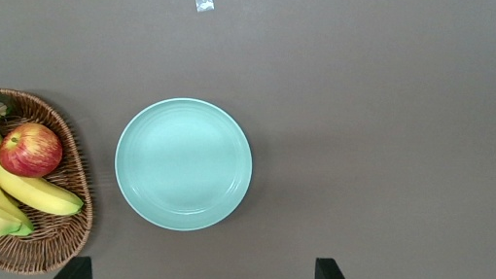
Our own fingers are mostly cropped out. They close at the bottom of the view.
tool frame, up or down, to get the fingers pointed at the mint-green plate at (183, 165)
down

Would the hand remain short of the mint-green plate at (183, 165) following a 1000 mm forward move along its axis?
no

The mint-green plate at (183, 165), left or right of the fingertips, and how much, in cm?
5.9 to the left

